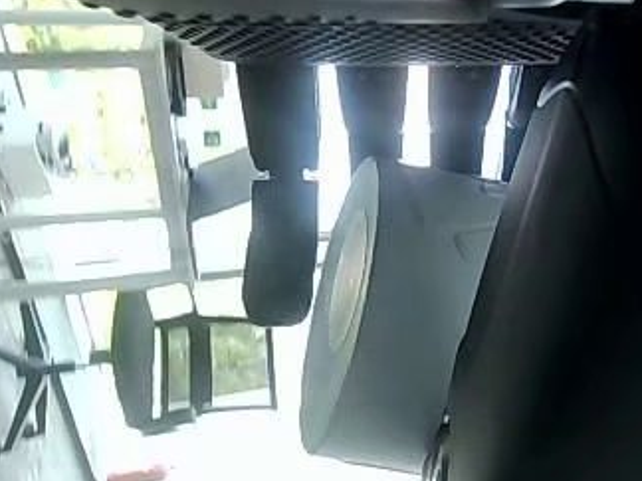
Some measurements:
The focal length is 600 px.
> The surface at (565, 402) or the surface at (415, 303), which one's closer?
the surface at (565, 402)
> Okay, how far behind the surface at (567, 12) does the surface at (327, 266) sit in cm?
8.2 cm
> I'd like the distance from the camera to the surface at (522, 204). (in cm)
6.5 cm
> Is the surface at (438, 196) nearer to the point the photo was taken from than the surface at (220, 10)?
no
